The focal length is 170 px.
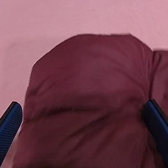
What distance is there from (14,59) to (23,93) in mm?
60

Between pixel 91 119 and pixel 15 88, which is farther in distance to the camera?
pixel 15 88

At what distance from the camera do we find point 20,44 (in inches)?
9.28

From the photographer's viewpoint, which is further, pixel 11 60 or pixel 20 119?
pixel 11 60

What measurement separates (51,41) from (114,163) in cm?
18.9

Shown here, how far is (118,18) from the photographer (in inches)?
9.59

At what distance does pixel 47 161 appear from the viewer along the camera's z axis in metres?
0.094

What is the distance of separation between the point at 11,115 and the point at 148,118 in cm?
8.9

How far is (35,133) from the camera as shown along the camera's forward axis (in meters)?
0.108

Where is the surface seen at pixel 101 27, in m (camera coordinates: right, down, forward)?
(0.026, -0.083, 0.237)

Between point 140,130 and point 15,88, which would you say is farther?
point 15,88

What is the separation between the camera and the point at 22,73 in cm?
20.6

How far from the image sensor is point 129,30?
0.228 metres

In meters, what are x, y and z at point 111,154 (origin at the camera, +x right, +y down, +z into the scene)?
(0.016, 0.042, 0.094)

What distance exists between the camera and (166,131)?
0.273 ft

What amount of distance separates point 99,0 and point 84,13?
0.044 m

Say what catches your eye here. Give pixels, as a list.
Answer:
- puffy maroon jacket (90, 82)

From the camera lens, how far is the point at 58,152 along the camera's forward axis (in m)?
0.096
